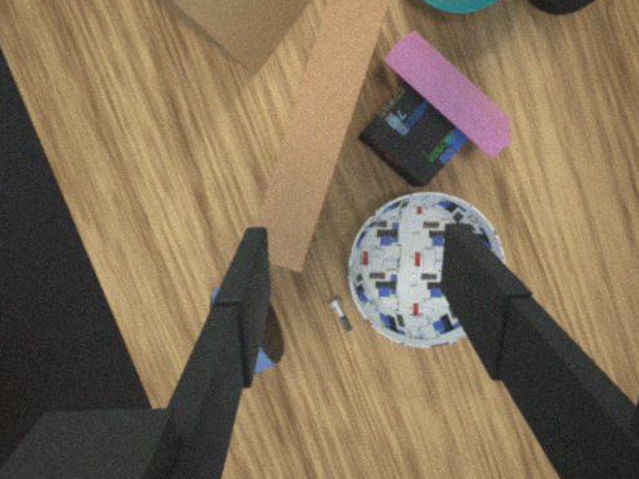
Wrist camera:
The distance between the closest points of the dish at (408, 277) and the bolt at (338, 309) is 2.2 cm.
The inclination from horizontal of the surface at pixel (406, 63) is 34°.
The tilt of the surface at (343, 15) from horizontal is 0°.
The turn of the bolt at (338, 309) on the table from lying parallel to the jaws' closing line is 64°.
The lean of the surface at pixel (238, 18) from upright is 45°.
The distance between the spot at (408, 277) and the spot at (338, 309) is 7.8 cm.
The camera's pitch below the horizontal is 82°.
